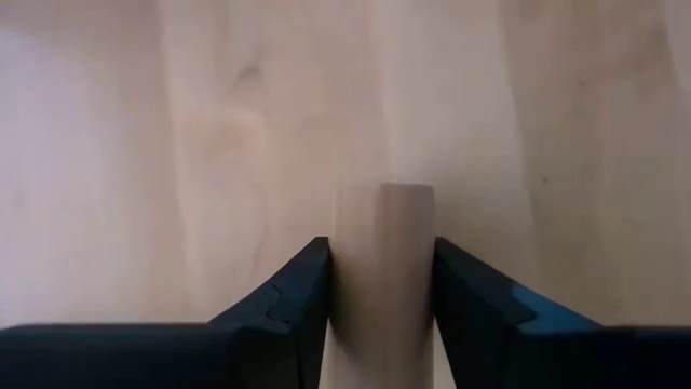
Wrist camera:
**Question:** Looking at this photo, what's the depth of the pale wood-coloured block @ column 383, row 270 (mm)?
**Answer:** Looks like 85 mm.

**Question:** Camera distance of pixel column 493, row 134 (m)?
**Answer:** It's about 0.123 m away.

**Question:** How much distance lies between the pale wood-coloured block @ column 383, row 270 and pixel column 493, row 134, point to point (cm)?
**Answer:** roughly 7.0 cm

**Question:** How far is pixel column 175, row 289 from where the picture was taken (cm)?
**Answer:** Depth: 15.4 cm.

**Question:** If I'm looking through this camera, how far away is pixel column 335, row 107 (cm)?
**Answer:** Roughly 13.8 cm from the viewpoint.

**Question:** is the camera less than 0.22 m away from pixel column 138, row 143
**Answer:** yes

